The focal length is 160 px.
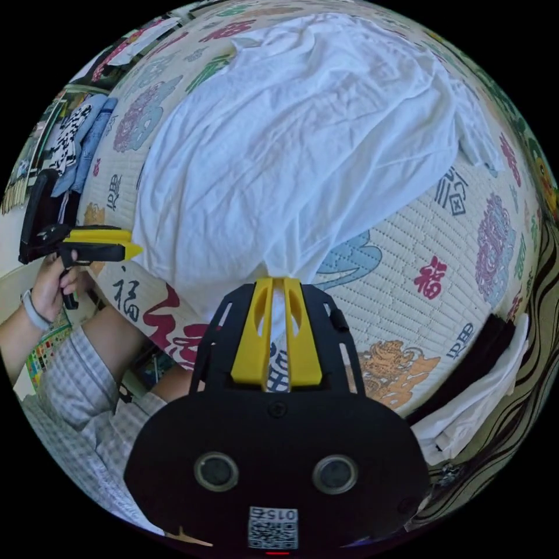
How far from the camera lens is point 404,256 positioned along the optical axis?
12.1 centimetres

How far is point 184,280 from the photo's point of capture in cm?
16.5

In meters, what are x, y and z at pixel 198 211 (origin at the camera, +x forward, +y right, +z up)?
(0.140, -0.080, 0.071)

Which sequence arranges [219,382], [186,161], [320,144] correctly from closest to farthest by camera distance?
1. [219,382]
2. [320,144]
3. [186,161]

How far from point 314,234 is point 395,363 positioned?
18.5 centimetres

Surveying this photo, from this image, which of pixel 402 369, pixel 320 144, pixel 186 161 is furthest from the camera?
pixel 402 369

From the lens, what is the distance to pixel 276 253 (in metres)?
0.14

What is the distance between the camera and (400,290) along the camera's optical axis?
0.13m

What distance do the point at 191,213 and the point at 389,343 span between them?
25.3 centimetres

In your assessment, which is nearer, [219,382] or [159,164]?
[219,382]

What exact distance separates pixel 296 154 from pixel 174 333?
0.846 ft

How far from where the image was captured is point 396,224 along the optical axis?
11.3cm

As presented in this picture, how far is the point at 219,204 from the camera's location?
135 millimetres

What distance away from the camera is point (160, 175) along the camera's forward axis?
13.7cm

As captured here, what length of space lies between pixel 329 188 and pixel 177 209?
0.15 metres

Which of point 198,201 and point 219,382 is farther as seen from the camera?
point 198,201

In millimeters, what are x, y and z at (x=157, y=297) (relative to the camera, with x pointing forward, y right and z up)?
(189, -170, -19)

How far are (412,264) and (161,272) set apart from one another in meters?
0.28

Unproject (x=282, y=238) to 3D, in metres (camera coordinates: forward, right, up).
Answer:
(0.134, 0.002, 0.038)

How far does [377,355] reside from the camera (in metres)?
0.16

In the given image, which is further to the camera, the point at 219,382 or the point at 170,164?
the point at 170,164

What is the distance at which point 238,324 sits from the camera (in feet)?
0.26

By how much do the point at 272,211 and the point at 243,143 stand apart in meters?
0.08
